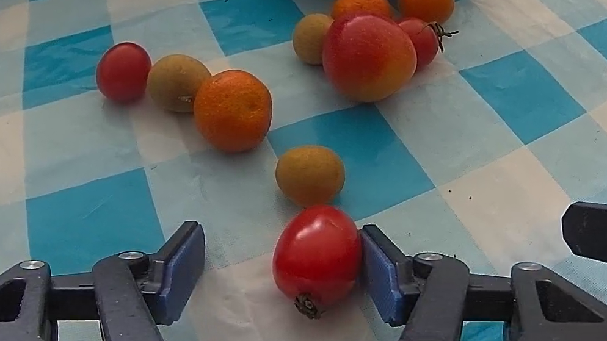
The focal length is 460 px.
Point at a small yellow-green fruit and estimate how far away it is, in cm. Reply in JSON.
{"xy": [310, 175], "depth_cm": 16.7}
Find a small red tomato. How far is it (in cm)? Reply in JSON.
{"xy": [317, 254], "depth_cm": 13.7}
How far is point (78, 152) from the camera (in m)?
0.189
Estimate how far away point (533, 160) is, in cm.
19.2
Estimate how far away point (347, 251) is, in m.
0.140
